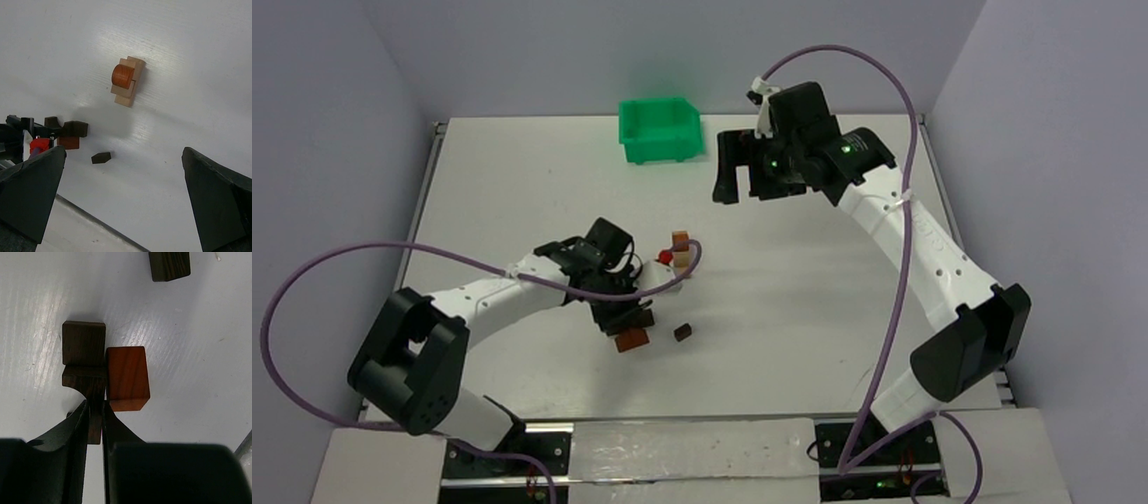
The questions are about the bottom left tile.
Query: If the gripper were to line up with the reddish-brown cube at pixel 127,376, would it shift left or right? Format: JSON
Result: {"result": "right"}
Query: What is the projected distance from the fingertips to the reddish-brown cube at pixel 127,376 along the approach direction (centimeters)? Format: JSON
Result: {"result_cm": 1.6}
